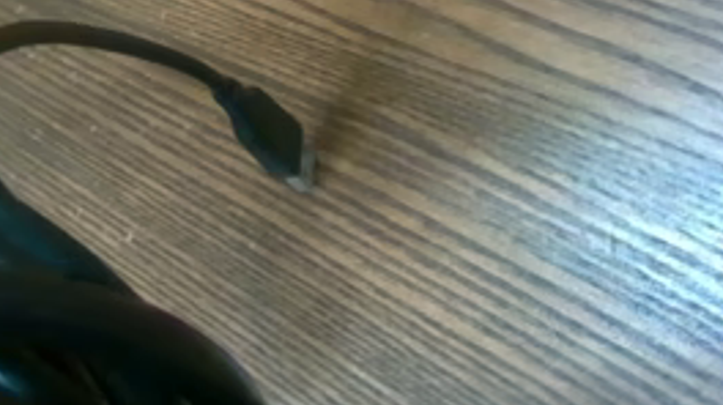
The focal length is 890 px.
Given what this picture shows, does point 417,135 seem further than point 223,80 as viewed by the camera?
No

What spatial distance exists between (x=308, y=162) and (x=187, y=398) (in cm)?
16.6

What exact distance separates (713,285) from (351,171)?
86 millimetres

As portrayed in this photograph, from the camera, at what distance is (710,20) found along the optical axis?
8.19 inches

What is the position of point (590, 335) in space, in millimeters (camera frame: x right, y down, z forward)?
(48, 28, 209)

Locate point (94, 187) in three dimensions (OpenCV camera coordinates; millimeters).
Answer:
(-84, -4, 270)

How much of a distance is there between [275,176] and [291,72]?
0.097 ft

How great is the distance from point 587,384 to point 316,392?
6.5cm

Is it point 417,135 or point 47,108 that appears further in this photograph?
point 47,108

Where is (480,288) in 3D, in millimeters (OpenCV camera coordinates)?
(27, 20, 220)

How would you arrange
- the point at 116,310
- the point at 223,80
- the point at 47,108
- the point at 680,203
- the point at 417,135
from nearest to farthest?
1. the point at 116,310
2. the point at 680,203
3. the point at 417,135
4. the point at 223,80
5. the point at 47,108

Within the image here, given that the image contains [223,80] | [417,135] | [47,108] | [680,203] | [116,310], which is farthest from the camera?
[47,108]

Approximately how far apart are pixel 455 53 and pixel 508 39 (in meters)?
0.01

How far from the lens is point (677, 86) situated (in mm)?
209

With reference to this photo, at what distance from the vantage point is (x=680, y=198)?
0.675 ft

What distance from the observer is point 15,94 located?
290mm

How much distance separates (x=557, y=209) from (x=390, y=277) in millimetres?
43

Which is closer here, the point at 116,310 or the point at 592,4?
the point at 116,310

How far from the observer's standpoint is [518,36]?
0.735 ft

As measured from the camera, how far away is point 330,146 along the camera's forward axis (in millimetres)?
239

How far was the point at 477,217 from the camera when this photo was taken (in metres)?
0.22

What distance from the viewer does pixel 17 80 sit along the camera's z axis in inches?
11.45

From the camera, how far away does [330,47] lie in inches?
9.58
